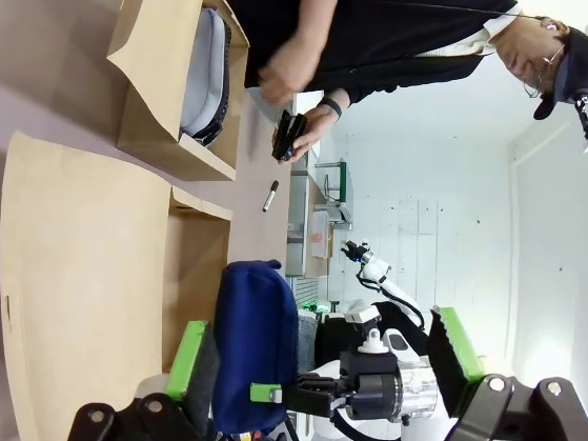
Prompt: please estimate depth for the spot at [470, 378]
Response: 9.7 centimetres

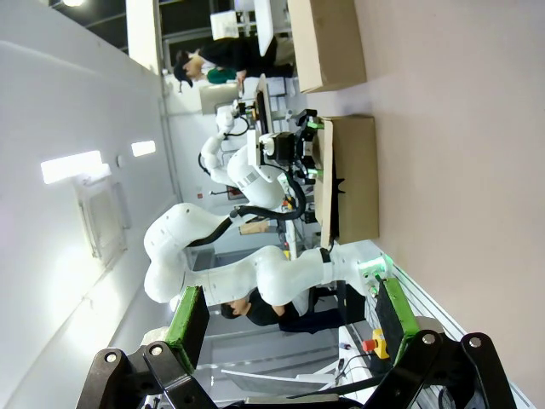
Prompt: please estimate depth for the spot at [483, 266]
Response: 29.2 centimetres

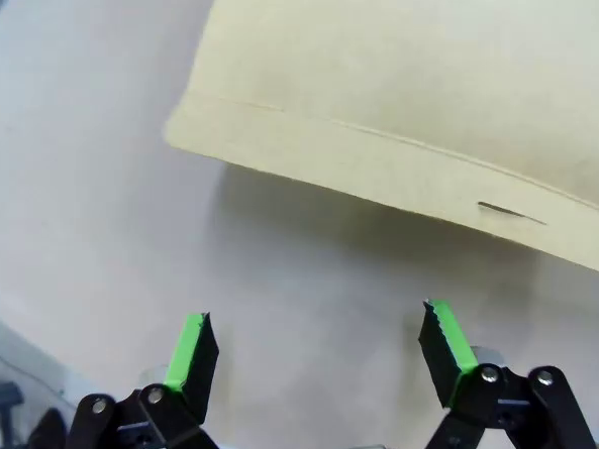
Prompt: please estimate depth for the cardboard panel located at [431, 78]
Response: 11.3 centimetres

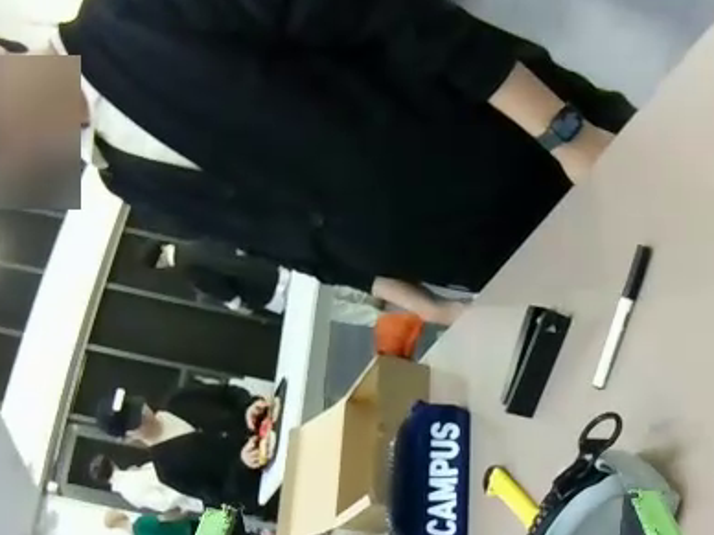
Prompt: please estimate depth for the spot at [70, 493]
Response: 565.9 centimetres

